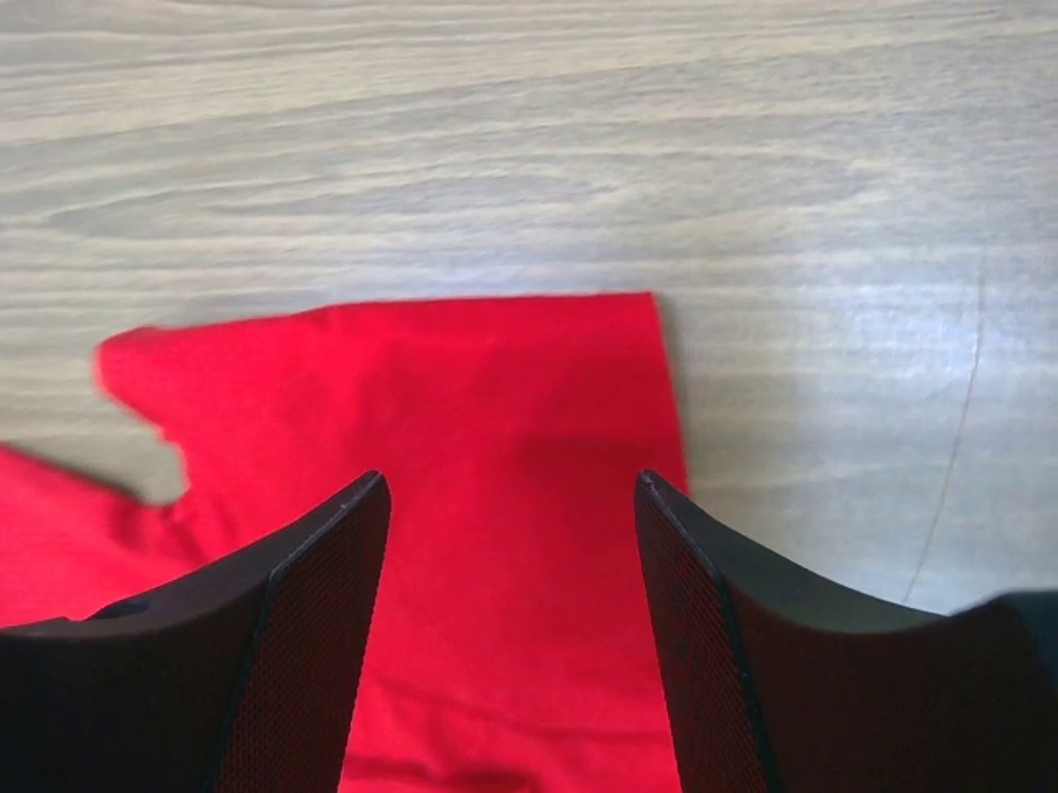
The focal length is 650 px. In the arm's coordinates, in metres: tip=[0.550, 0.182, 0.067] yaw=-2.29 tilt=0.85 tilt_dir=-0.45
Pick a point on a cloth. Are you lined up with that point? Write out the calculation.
Cloth: pixel (513, 417)
Where the gripper would land if lowered straight down: (554, 459)
Gap right in the picture ≈ -0.013 m
Gap up in the picture ≈ 0.013 m
Picture right, in the arm's axes = (cos(yaw), sin(yaw)) = (cos(-2.29), sin(-2.29)) = (-0.659, -0.752)
Picture up, in the arm's axes = (-sin(yaw), cos(yaw)) = (0.752, -0.659)
Move = gap right × picture right + gap up × picture up = -0.013 × (-0.659, -0.752) + 0.013 × (0.752, -0.659) = (0.018, 0.001) m
Goal = tip + move = (0.550, 0.182) + (0.018, 0.001) = (0.568, 0.183) m
Distance to move = √(0.018² + 0.001²) = 0.018 m
Lined up (within 0.02 m)? 0.018 < 0.02, so yes
